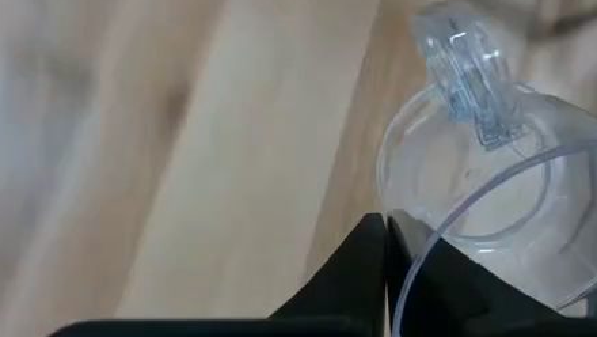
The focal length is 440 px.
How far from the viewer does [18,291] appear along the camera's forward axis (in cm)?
20.7

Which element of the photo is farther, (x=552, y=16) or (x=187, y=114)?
(x=552, y=16)

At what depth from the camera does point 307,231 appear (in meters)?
0.25

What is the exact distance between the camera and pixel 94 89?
0.721 ft

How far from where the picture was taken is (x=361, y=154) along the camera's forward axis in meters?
0.27

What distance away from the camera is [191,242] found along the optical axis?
0.23 m

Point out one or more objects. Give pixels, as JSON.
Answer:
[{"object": "clear cup", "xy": [517, 219]}]

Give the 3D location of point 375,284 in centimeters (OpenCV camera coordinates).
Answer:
(1.2, 1.8, 6.8)

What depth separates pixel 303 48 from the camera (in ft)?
0.84

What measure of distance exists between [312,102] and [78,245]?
13.9 centimetres

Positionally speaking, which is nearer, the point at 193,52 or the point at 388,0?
the point at 193,52

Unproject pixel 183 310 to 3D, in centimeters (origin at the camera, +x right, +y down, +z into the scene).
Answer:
(-5.7, 7.1, 22.9)

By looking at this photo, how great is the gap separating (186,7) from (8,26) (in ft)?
0.26

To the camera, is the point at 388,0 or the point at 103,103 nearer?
the point at 103,103

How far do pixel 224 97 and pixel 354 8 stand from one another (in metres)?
0.10

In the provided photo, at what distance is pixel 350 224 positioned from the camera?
10.27 inches

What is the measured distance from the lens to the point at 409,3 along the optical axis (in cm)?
28.1

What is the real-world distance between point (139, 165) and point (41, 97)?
0.05 meters
